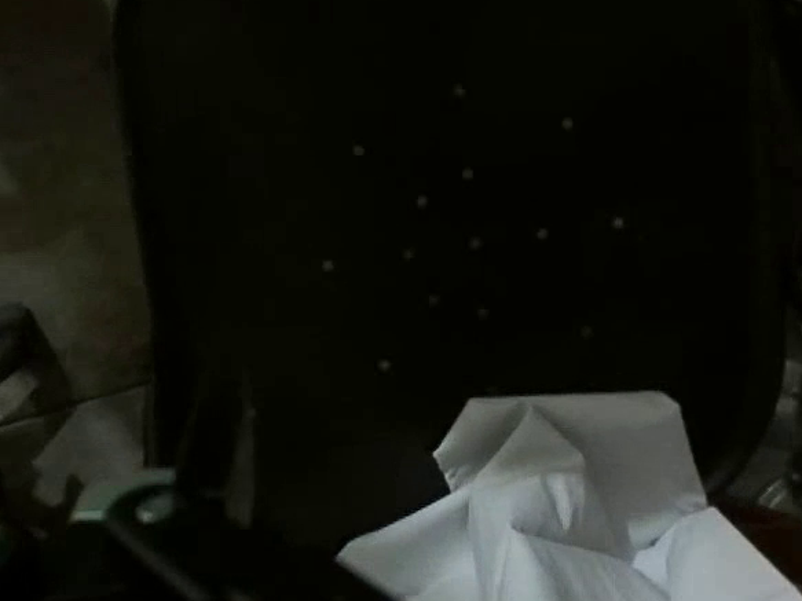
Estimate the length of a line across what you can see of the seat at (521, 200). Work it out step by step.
Actual span ≈ 39.3 cm
Edges: (141, 236), (779, 176)
Span in the image = √((779 - 141)² + (236 - 176)²) = 641 px
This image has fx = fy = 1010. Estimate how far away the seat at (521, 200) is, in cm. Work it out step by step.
Depth = focal length × actual span / span in the image = 1010 × 39.3 / 641 = 61.9 cm
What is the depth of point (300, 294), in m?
0.593
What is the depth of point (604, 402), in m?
0.619
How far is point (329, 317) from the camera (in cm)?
59.7
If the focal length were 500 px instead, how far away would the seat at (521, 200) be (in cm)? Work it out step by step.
Depth = focal length × actual span / span in the image = 500 × 39.3 / 641 = 30.7 cm
